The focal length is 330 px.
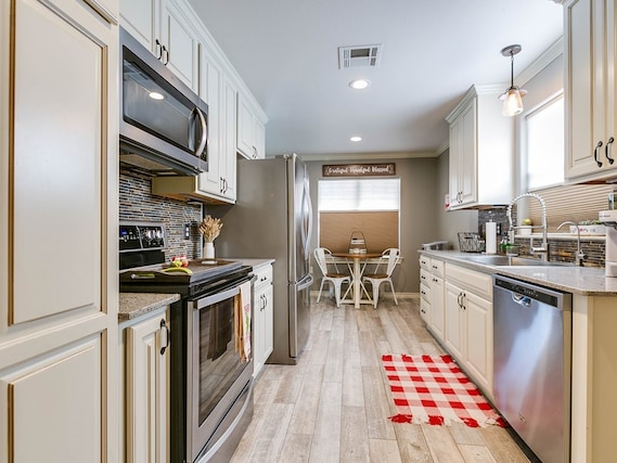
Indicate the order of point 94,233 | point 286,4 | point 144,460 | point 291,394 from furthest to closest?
point 291,394
point 286,4
point 144,460
point 94,233

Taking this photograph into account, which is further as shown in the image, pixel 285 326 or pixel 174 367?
pixel 285 326

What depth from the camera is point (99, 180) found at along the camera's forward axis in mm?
869

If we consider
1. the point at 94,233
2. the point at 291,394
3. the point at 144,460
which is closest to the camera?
the point at 94,233

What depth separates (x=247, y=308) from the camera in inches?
75.0

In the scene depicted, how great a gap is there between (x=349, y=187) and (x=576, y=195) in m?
3.62

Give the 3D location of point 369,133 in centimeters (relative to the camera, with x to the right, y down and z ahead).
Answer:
(81, -130, 439)

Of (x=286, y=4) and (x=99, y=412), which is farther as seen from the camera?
(x=286, y=4)

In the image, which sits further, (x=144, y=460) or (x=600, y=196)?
(x=600, y=196)

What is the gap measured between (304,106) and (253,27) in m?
1.38

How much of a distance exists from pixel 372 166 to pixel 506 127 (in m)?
2.63

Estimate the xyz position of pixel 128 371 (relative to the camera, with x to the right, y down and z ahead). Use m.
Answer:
(-0.55, 0.43, 1.02)

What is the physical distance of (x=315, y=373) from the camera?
2599mm

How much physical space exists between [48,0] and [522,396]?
2269 mm

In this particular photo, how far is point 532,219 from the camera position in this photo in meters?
2.83

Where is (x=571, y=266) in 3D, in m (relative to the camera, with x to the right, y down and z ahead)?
(1.67, 0.22, 2.08)

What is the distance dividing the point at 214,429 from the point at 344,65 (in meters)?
2.53

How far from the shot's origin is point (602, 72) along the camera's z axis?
1572mm

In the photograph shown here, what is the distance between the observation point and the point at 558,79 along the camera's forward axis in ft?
7.79

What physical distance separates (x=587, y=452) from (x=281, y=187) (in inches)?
92.2

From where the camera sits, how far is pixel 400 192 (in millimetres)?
5538

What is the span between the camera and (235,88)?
2798mm

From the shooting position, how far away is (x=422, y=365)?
8.95 ft
